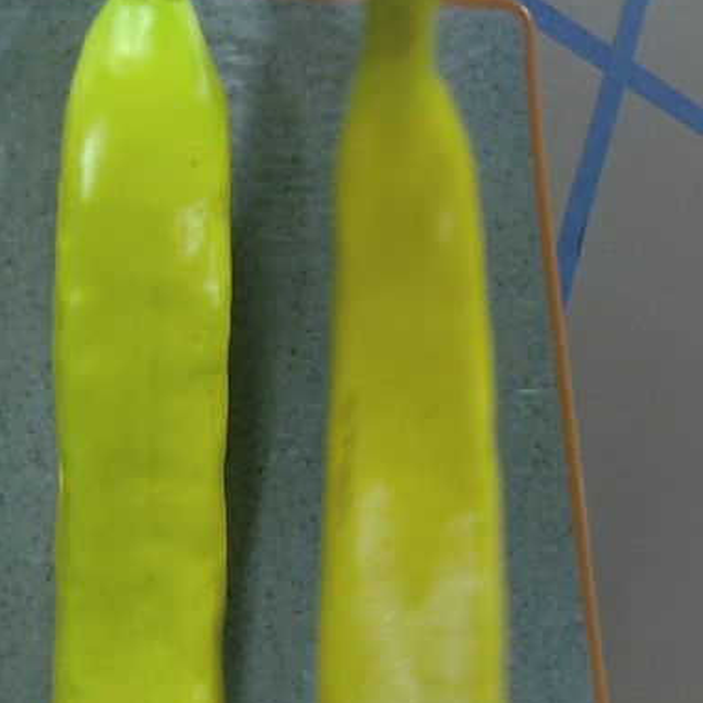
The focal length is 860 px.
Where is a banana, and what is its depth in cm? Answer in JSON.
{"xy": [410, 620], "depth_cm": 17.2}
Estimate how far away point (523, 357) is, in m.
0.220
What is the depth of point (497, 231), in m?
0.216
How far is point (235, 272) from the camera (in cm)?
20.2
